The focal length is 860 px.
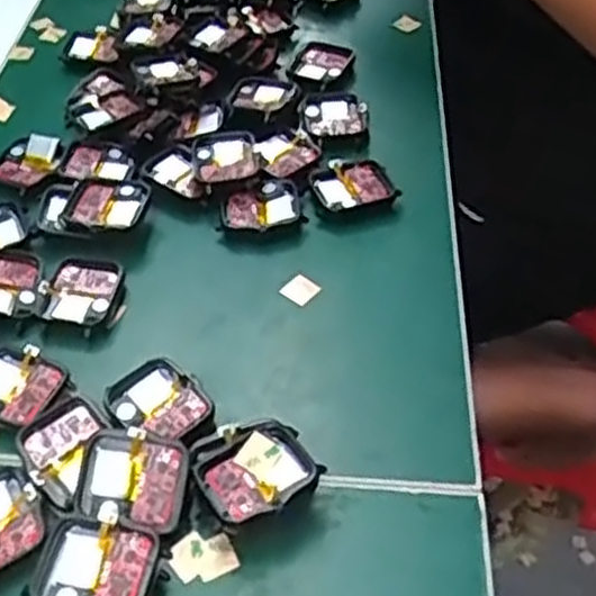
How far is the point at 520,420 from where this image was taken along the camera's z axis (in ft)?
3.10

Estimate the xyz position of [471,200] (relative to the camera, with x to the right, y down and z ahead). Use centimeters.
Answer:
(14.6, -8.2, 72.8)

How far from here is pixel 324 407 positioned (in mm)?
388

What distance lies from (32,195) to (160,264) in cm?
8.7

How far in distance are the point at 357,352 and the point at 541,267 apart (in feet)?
1.37

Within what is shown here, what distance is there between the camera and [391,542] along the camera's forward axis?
34.4cm

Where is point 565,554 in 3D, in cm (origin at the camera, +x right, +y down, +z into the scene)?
(33.2, 31.8, 112.9)

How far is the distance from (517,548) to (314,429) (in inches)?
33.32

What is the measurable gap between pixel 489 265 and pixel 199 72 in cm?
37.7

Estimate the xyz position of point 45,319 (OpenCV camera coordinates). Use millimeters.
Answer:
(-122, 11, 412)

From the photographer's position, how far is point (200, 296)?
1.412ft

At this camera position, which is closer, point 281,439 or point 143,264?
point 281,439

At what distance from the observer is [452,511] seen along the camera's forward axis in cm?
35.3

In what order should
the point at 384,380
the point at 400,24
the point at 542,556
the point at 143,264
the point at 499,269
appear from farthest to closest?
the point at 542,556, the point at 499,269, the point at 400,24, the point at 143,264, the point at 384,380

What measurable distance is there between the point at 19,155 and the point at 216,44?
146 mm

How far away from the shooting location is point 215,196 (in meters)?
0.46

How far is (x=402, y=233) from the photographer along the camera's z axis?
1.524ft

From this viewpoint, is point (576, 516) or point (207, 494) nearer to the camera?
point (207, 494)

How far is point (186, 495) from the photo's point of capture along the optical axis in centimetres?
34.5

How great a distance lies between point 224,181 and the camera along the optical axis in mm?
462

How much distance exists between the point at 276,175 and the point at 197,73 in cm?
9.3

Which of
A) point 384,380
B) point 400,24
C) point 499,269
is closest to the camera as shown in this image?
point 384,380

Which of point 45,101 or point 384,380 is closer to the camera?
point 384,380
